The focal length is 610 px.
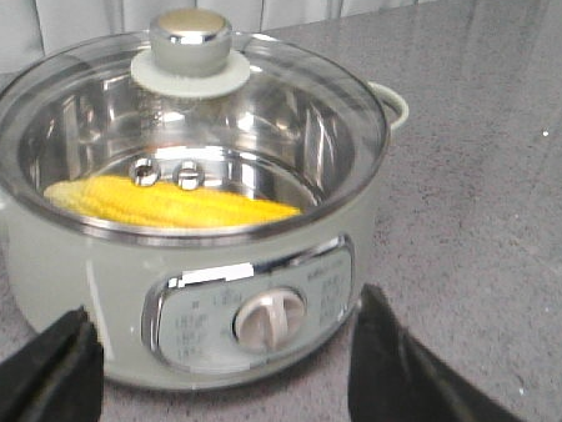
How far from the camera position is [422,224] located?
520mm

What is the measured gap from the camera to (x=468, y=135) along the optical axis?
0.64m

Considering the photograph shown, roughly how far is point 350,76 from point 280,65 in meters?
0.06

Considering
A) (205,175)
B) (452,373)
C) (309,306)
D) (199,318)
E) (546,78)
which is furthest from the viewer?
(546,78)

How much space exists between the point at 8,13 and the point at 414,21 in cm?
53.5

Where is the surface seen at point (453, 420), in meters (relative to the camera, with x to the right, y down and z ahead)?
(0.023, 0.028, 0.083)

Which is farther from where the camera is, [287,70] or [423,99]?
[423,99]

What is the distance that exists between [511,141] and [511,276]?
207 mm

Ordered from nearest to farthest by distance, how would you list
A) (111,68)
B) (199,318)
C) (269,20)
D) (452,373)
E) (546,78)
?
(452,373) < (199,318) < (111,68) < (546,78) < (269,20)

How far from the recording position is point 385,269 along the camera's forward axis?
0.47m

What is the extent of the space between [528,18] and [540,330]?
62.8cm

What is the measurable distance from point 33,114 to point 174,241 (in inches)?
6.27

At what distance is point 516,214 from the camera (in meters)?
0.54

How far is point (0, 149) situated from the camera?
12.93 inches

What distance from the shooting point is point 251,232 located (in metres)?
0.29

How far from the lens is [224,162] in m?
0.47

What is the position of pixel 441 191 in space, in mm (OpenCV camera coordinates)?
(143, -17, 560)

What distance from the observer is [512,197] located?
1.839 ft

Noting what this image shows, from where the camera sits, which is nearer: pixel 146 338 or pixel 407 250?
pixel 146 338

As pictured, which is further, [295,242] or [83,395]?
[295,242]

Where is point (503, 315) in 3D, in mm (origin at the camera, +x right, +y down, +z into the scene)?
(157, 74, 446)

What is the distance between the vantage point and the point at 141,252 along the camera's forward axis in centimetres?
28.0

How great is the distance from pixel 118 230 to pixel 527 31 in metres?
0.77
